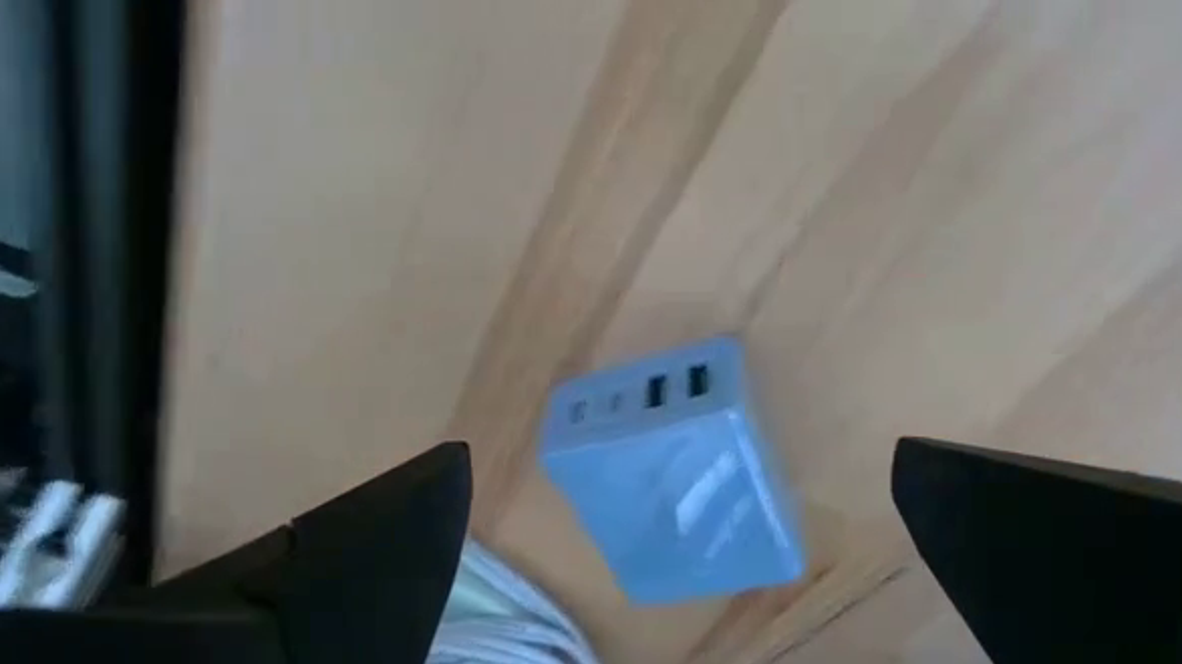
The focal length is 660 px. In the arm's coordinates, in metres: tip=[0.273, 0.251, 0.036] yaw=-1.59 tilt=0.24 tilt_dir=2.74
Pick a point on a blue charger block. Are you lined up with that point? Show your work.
Blue charger block: at (657, 455)
Where the gripper would land: (695, 327)
Offset right in the image ≈ -0.007 m
Offset up in the image ≈ -0.016 m
Image right, in the arm's axes = (cos(yaw), sin(yaw)) = (cos(-1.59), sin(-1.59)) = (-0.019, -1.000)
Image up, in the arm's axes = (-sin(yaw), cos(yaw)) = (1.000, -0.019)
Move = offset right × image right + offset up × image up = -0.007 × (-0.019, -1.000) + (-0.016) × (1.000, -0.019) = (-0.016, 0.007) m
New position = tip + move = (0.273, 0.251) + (-0.016, 0.007) = (0.257, 0.258) m
Distance to move = √((-0.016)² + 0.007²) = 0.017 m
Lined up (within 0.02 m)? 0.017 < 0.02, so yes
